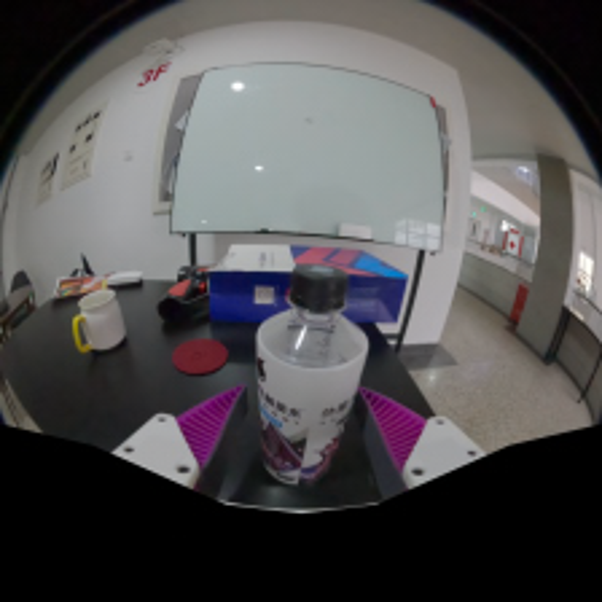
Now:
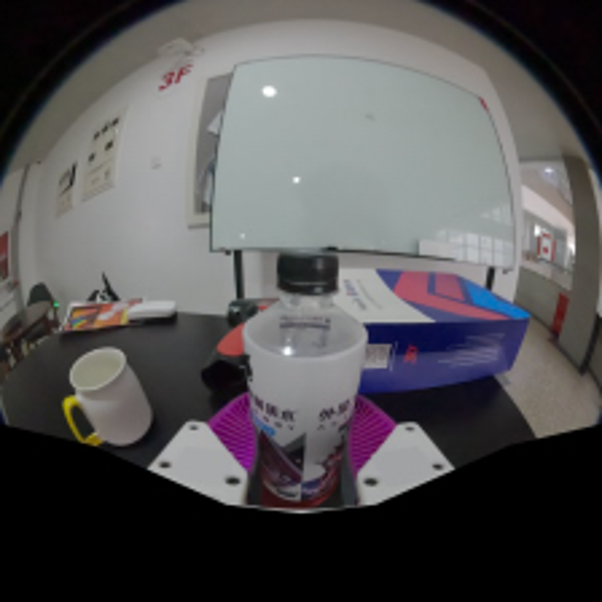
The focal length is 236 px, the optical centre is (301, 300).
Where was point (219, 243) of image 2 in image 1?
[178, 227]
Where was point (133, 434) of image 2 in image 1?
[113, 340]
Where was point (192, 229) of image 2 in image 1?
[156, 216]
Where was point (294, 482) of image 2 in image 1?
moved
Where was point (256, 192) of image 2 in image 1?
[208, 185]
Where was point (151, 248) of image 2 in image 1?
[120, 233]
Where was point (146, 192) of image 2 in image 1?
[118, 182]
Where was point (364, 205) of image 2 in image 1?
[294, 195]
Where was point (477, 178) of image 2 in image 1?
[407, 170]
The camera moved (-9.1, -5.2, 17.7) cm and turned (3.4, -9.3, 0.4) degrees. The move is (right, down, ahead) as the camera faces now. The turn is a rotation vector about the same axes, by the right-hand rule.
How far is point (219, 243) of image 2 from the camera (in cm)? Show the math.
Match in image 1: (178, 227)
Lens distortion: too large to triangulate
Depth by eye: about 76.5 cm
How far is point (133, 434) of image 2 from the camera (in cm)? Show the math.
Match in image 1: (113, 340)
Lens distortion: too large to triangulate
Depth by eye: about 16.6 cm
